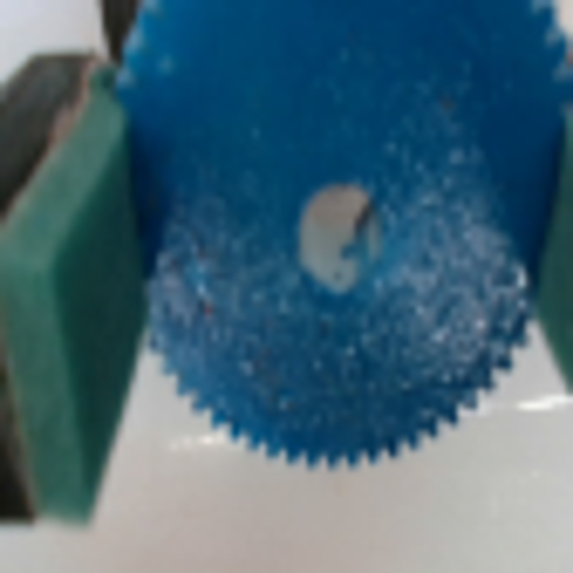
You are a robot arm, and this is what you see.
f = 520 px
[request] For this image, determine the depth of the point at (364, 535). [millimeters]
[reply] 386
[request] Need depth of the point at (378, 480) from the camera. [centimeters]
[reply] 37.0
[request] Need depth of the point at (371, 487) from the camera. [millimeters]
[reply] 372
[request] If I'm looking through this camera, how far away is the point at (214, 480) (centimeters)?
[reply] 36.9
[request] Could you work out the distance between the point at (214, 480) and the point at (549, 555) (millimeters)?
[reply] 304
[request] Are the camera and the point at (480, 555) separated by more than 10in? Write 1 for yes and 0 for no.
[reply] 1
